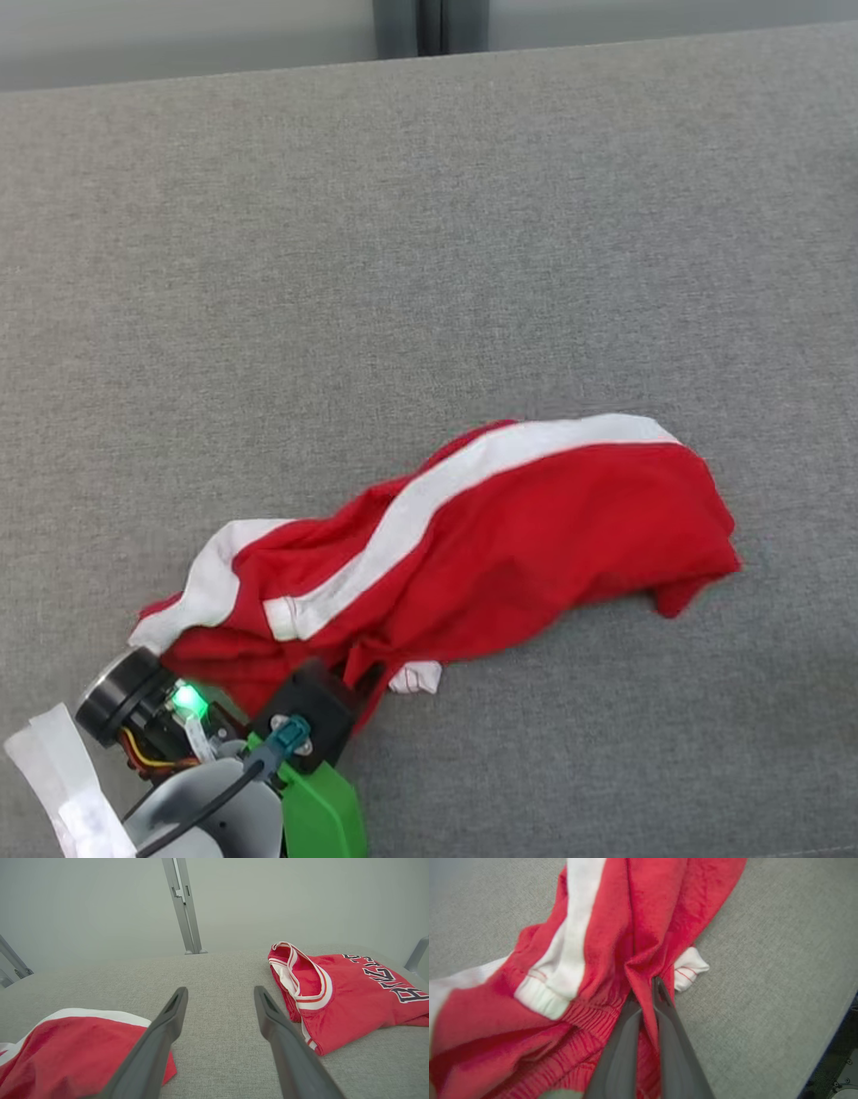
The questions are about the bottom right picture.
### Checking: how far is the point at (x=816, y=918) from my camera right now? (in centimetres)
11.9

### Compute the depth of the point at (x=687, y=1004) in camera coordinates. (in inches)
4.1

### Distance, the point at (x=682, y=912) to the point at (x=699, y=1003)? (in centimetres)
6.0

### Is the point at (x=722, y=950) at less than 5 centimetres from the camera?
No.

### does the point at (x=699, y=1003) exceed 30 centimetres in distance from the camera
No.

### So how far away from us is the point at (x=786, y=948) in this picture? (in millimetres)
112

